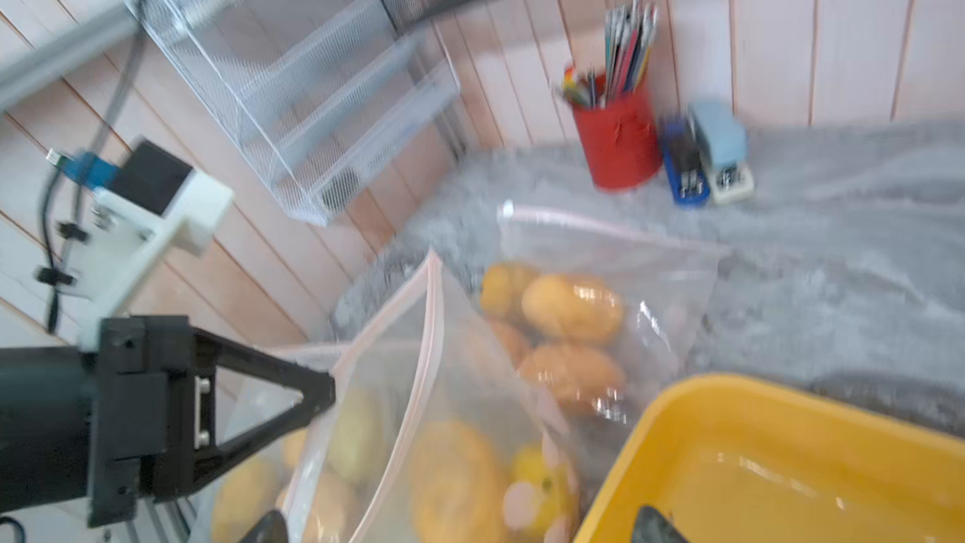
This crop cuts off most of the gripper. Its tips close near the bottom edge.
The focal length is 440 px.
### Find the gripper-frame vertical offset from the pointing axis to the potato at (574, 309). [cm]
down 10.6

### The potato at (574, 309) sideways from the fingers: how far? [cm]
right 9.6

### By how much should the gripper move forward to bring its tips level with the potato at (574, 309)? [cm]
28.0

